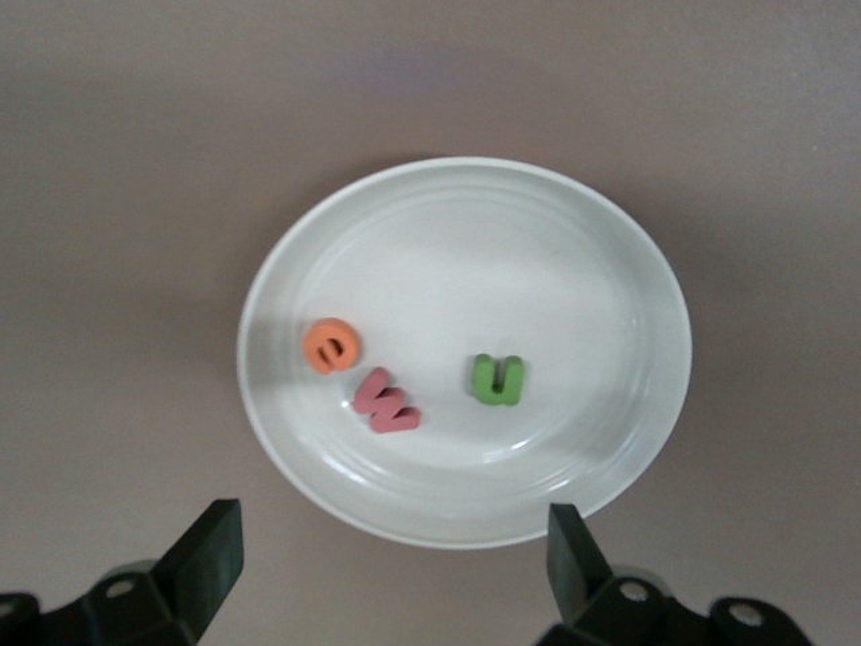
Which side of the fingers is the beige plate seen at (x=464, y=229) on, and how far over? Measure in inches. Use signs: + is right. +1.0
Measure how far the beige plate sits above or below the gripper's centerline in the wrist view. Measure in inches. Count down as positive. -3.7
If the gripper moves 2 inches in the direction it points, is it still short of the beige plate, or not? yes
